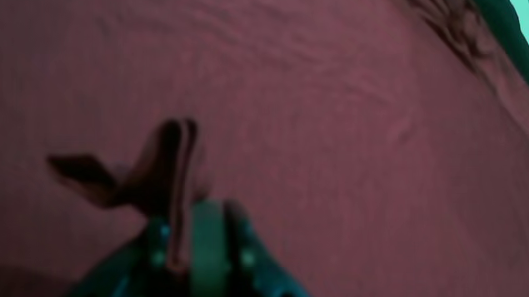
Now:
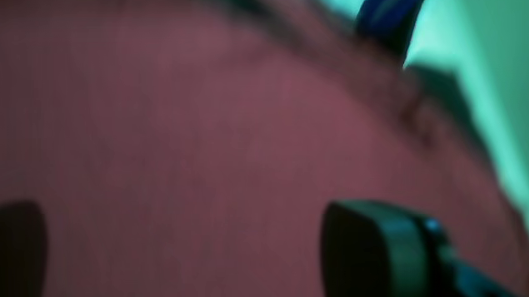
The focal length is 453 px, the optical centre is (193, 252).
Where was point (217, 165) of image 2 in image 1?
[246, 54]
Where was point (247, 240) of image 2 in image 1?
[276, 137]
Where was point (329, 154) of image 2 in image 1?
[365, 56]
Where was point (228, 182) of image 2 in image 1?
[258, 73]
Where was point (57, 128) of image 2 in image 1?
out of view
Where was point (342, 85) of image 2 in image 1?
out of view
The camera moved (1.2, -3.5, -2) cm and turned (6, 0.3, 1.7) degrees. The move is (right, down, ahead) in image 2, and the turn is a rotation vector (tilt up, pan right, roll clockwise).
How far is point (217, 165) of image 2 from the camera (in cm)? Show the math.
Match in image 1: (246, 54)
Lens distortion: small
With the camera's turn undone = (246, 54) rotated by (-6, -0.3, -1.7) degrees = (237, 107)
Disparity in y = 107 - 165 = -58 px
Pixels from centre = 107 - 252 = -145 px
Depth = (focal length * move down - pixels from centre * move ahead) / disparity = (453 * (-3.5) - (-145) * (-2)) / (-58) = (-1585.5 - 290) / (-58) = -1875.5 / (-58) = 32.3 cm
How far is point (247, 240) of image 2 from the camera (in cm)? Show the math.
Match in image 1: (276, 137)
Lens distortion: small
With the camera's turn undone = (276, 137) rotated by (-6, -0.3, -1.7) degrees = (269, 184)
Disparity in y = 184 - 240 = -56 px
Pixels from centre = 184 - 252 = -68 px
Depth = (focal length * move down - pixels from centre * move ahead) / disparity = (453 * (-3.5) - (-68) * (-2)) / (-56) = (-1585.5 - 136) / (-56) = -1721.5 / (-56) = 30.7 cm
